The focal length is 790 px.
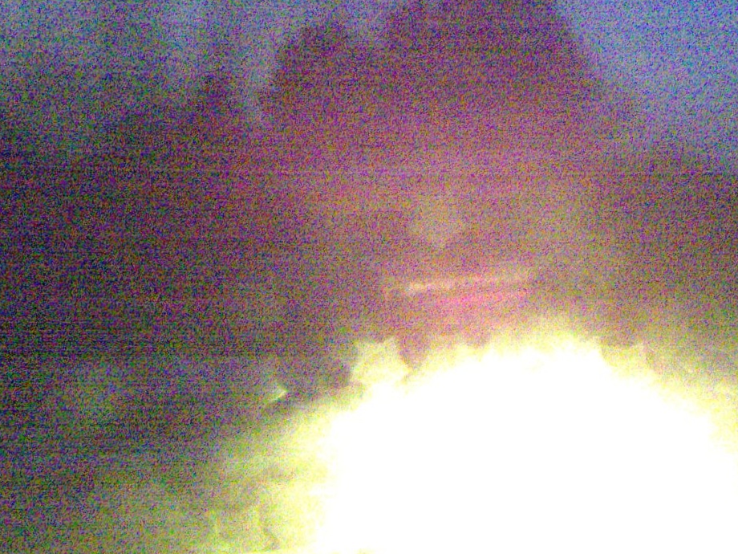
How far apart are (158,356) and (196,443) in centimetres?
268

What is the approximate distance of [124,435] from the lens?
38.2ft

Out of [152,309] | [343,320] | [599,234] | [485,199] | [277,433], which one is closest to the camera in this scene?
[277,433]

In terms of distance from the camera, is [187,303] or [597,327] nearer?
[187,303]

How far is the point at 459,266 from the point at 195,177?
578 cm

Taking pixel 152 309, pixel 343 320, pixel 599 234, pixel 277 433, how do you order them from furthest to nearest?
pixel 599 234
pixel 343 320
pixel 152 309
pixel 277 433

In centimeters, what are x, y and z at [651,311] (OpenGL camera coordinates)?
(706, -77, -1897)

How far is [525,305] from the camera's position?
17.5 m

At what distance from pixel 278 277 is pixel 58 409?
4.66 metres

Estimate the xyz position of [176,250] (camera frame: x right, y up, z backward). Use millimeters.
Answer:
(-3706, 462, -16507)

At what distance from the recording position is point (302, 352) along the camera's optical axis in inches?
597

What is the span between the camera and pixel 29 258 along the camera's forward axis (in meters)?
14.3

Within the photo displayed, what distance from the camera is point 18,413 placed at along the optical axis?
11948mm

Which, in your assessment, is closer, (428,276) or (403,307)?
(403,307)

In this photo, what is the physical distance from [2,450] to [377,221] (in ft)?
30.0

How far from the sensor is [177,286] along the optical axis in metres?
15.5

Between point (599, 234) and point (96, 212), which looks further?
point (599, 234)

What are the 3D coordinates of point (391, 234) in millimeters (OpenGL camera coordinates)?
(618, 1026, -20127)

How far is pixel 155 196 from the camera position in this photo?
55.2 ft

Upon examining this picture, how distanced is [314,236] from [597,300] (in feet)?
21.9

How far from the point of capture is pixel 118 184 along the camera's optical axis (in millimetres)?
16358

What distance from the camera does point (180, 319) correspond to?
15.1 metres

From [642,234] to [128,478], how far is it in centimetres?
1367
